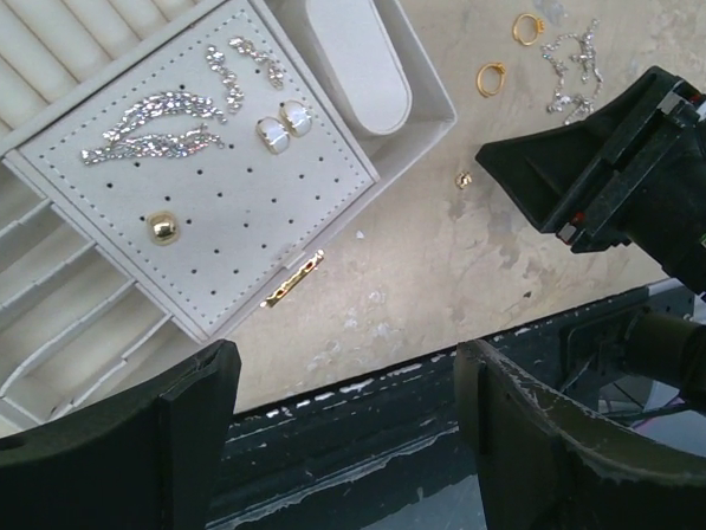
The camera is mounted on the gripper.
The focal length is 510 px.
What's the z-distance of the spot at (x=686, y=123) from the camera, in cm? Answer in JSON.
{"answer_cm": 22.7}

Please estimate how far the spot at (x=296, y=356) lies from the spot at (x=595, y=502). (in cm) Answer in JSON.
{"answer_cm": 27.4}

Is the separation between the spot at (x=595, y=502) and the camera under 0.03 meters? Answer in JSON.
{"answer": false}

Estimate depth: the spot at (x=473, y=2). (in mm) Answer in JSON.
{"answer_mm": 340}

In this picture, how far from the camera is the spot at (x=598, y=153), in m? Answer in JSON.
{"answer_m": 0.259}

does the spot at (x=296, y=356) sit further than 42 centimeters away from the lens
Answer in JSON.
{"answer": false}

